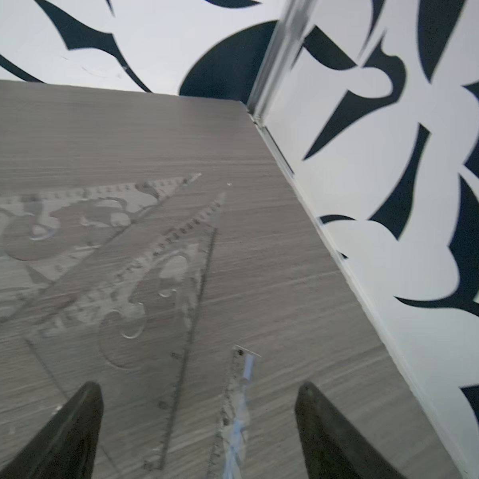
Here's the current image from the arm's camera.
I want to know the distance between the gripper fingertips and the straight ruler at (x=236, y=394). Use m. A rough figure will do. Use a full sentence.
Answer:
The straight ruler at (x=236, y=394) sits 0.13 m from the gripper's fingertips.
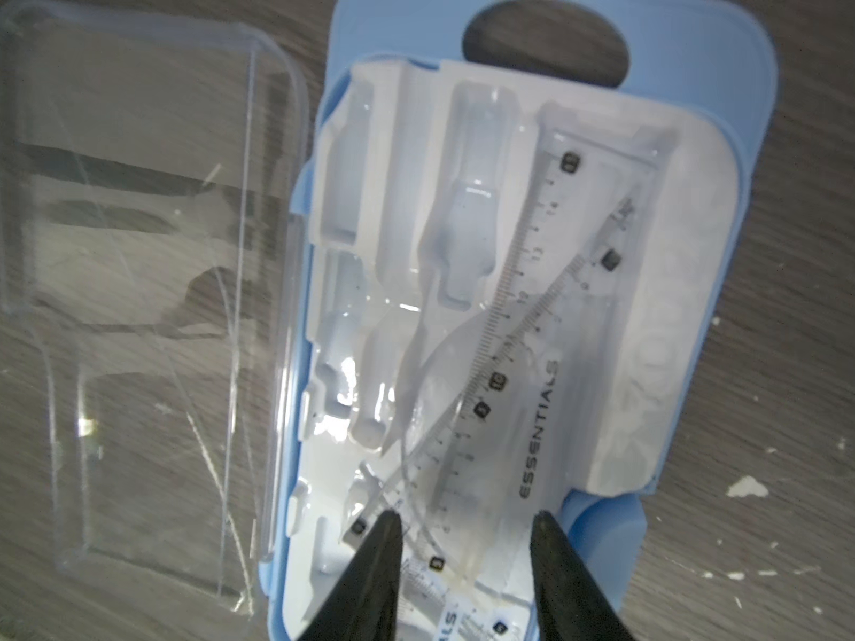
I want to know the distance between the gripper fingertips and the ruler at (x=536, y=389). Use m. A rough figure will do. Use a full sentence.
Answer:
The ruler at (x=536, y=389) sits 0.04 m from the gripper's fingertips.
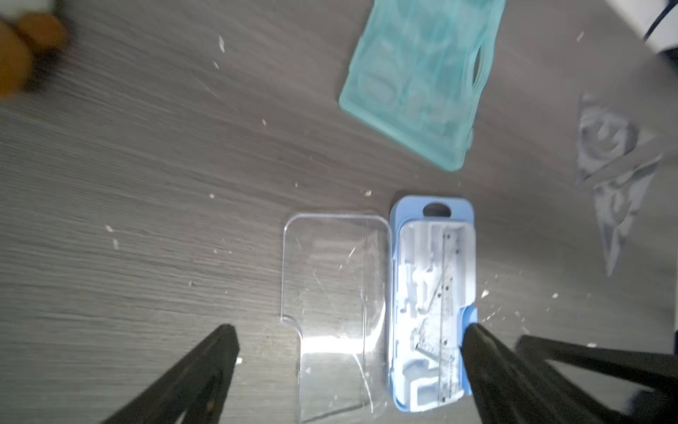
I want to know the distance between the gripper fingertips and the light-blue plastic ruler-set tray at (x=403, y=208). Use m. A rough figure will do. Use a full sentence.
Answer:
The light-blue plastic ruler-set tray at (x=403, y=208) sits 0.17 m from the gripper's fingertips.
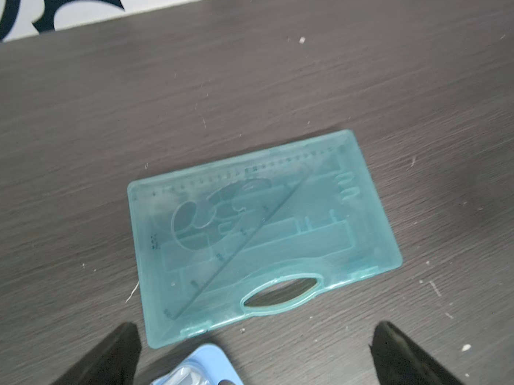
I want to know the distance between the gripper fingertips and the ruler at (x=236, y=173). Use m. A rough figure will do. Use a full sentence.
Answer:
The ruler at (x=236, y=173) sits 0.21 m from the gripper's fingertips.
